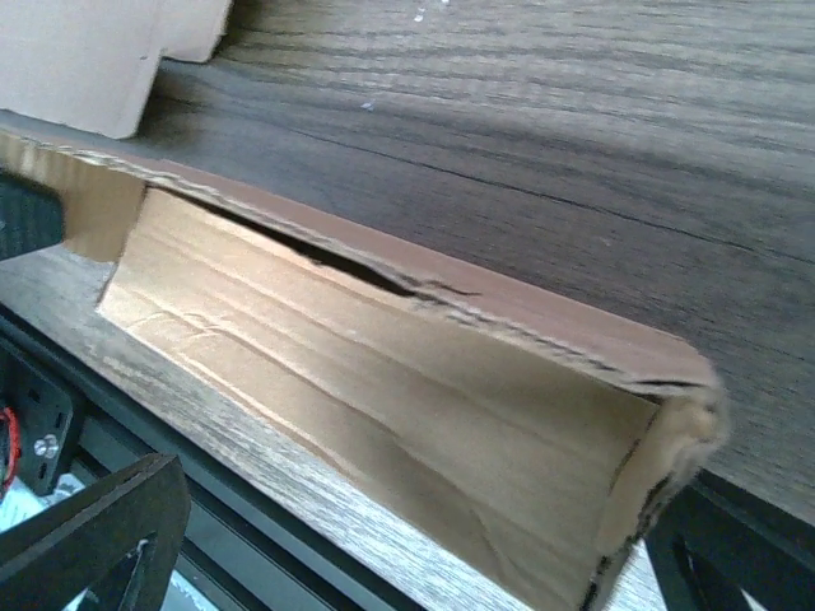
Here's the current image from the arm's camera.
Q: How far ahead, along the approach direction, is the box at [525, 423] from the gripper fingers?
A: 0.011 meters
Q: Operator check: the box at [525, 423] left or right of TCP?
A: right
